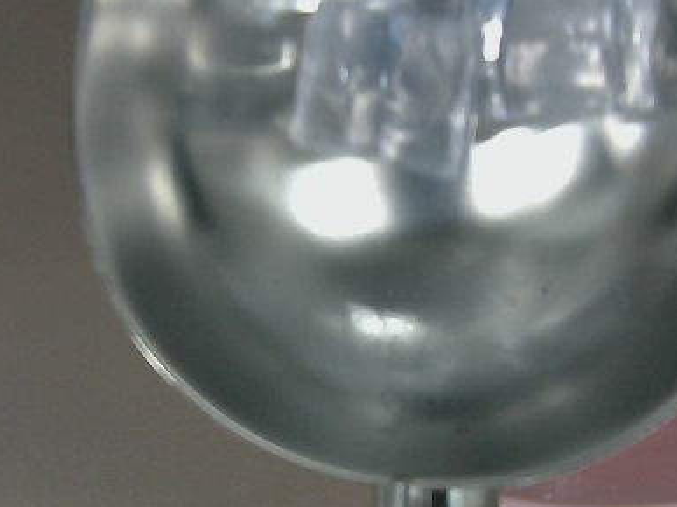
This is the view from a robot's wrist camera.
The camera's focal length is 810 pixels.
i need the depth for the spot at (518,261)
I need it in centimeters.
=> 11.7 cm
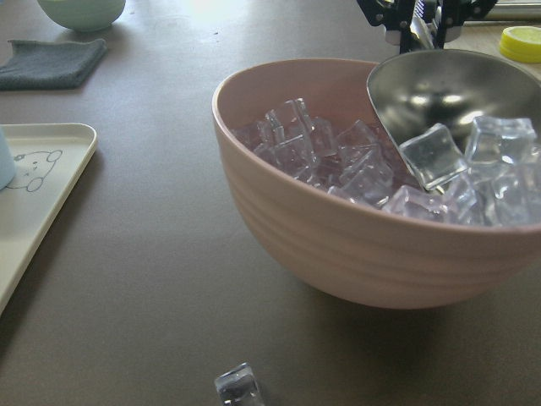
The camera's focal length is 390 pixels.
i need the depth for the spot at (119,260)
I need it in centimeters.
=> 28.2 cm
